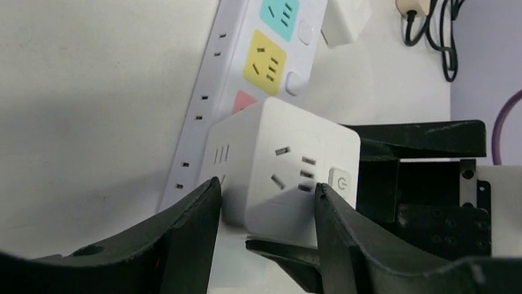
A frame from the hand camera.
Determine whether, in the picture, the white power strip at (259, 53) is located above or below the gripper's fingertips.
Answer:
Above
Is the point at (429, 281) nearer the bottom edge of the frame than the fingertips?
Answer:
Yes
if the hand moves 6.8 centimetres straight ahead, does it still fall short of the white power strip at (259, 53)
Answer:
Yes
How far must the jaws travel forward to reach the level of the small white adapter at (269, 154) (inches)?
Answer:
0.4
